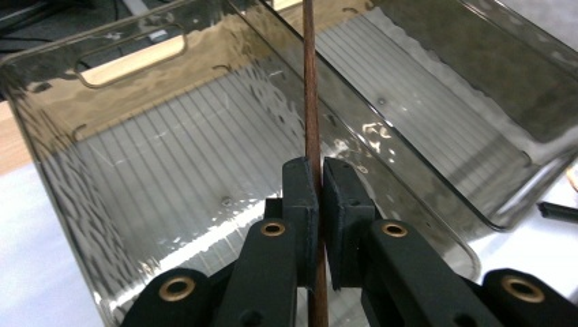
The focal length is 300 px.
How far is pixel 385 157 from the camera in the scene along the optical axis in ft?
0.580

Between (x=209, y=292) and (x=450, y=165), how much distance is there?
10.21 inches

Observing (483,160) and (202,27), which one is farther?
(483,160)

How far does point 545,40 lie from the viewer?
0.774 feet

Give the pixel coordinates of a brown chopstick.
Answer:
(311, 102)

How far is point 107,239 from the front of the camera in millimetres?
181

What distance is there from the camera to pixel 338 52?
0.313m

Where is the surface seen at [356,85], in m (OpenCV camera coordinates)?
(0.069, -0.077, 0.294)

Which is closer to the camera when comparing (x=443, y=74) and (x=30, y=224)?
(x=30, y=224)

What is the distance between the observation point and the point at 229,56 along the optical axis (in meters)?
0.274

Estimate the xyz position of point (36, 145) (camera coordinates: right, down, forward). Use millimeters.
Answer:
(-141, -10, 164)

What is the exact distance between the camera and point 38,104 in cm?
21.0

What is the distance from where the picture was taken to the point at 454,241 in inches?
5.98

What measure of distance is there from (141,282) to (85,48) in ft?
0.544

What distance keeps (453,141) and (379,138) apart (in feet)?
0.421

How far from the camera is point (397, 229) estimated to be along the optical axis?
0.238 ft

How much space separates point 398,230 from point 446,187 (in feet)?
0.365

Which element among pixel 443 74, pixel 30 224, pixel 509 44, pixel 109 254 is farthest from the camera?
pixel 443 74
